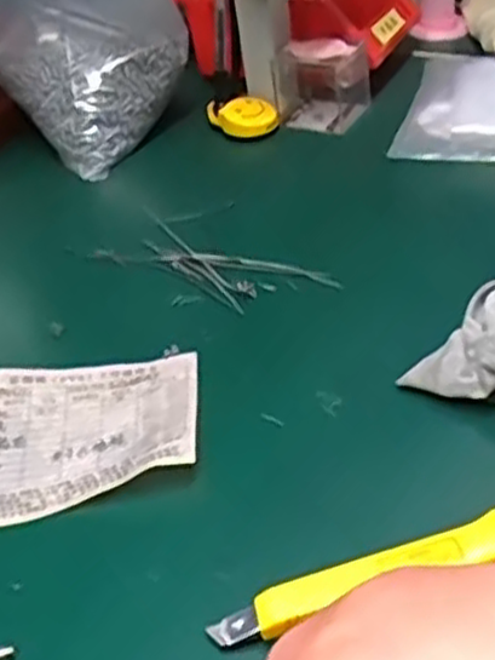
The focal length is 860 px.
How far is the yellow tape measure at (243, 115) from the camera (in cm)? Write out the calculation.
Endpoints: (209, 122), (277, 111)
True size ≈ 5.3 cm
Apparent size = √((277 - 209)² + (122 - 111)²) = 69 px
Distance = focal length × true size / apparent size = 860 × 5.3 / 69 = 66.1 cm
